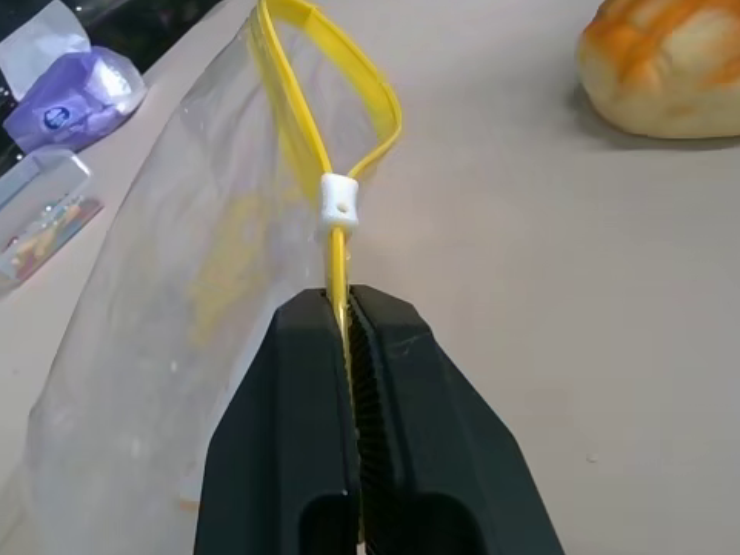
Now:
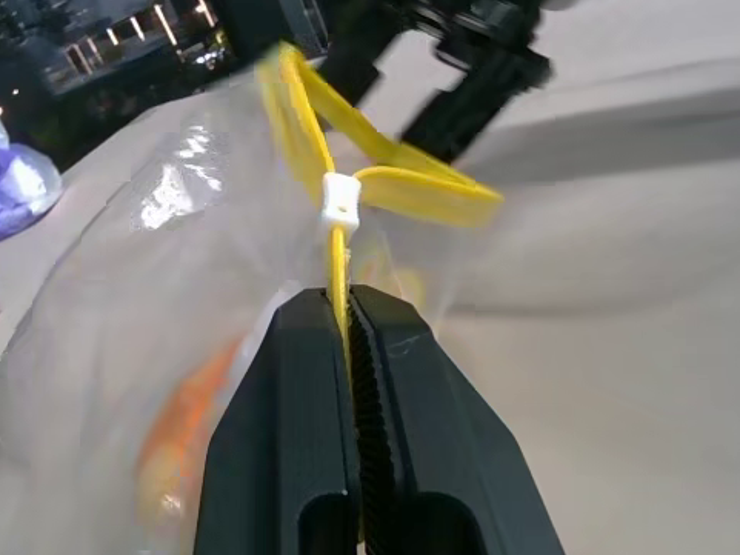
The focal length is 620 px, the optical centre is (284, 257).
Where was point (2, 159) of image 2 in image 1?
[85, 62]
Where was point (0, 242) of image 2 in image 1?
[95, 143]
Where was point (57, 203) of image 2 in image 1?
[142, 103]
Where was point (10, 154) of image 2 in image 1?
[92, 57]
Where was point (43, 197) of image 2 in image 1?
[129, 97]
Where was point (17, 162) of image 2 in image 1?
[100, 64]
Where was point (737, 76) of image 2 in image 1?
out of view
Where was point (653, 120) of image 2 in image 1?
out of view
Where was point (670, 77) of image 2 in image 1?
out of view
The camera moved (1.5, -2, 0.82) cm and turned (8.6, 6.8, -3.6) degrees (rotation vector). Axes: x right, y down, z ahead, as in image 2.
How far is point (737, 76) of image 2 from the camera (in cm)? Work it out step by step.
In image 1: out of view, so can't triangulate
Depth ≈ 28.3 cm
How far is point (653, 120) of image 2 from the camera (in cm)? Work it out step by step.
In image 1: out of view, so can't triangulate
Depth ≈ 28.1 cm
